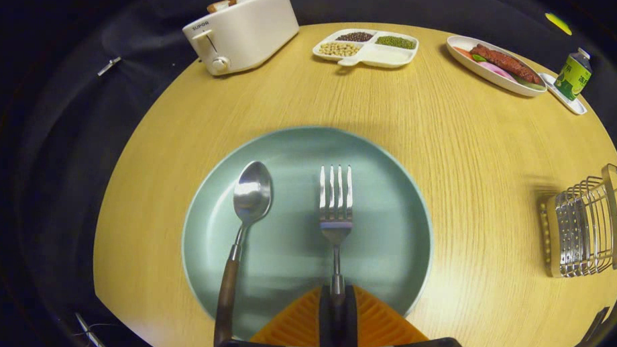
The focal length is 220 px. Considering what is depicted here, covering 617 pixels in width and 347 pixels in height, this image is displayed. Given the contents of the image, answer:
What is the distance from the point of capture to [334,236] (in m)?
0.152

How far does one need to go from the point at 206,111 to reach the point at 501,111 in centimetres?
42.0

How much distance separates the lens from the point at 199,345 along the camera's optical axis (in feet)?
0.449

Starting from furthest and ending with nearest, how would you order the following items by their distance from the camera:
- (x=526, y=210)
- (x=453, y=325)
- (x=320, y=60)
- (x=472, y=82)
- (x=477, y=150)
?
(x=320, y=60) > (x=472, y=82) > (x=477, y=150) > (x=526, y=210) > (x=453, y=325)

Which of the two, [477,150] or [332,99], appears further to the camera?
[332,99]

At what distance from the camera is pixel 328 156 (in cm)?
19.9

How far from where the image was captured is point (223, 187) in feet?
0.670

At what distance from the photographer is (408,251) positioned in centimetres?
14.0

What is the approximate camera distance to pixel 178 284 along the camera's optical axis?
179mm

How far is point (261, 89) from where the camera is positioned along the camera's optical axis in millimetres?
304

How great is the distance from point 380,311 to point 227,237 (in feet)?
0.487

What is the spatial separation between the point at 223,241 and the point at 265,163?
0.093 m

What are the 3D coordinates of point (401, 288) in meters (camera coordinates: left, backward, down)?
(-0.064, -0.125, 0.093)

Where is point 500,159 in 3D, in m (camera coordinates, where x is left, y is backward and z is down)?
(-0.195, -0.164, -0.027)

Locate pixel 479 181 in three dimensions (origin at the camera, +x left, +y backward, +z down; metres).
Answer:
(-0.157, -0.160, 0.002)

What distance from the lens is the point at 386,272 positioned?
0.138 meters

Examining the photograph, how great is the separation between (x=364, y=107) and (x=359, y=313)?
0.229 metres

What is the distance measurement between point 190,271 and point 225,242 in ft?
0.154

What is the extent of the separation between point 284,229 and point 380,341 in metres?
0.129

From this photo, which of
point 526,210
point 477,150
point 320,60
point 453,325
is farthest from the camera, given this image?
point 320,60

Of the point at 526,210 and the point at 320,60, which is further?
the point at 320,60

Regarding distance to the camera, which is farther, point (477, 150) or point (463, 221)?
point (477, 150)

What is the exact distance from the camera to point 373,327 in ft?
0.249
